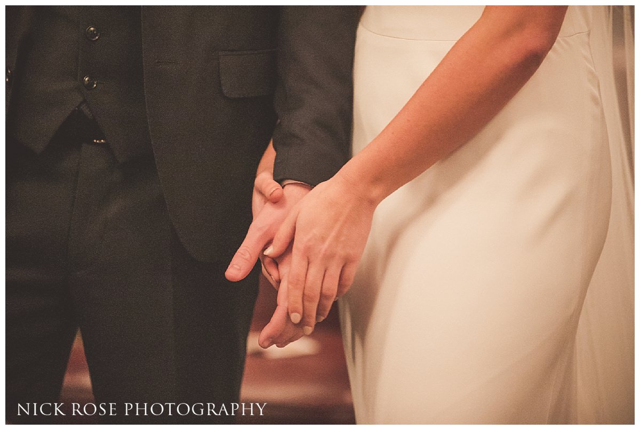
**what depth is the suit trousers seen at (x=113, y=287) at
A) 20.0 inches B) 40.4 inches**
B

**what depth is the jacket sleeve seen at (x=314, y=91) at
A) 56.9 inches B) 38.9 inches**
B

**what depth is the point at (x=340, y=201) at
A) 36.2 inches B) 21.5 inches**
A

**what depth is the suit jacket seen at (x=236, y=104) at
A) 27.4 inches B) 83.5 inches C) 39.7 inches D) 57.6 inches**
C

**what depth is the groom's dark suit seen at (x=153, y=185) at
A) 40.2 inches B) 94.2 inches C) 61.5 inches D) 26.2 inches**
A

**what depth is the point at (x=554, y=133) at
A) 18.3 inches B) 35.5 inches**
B

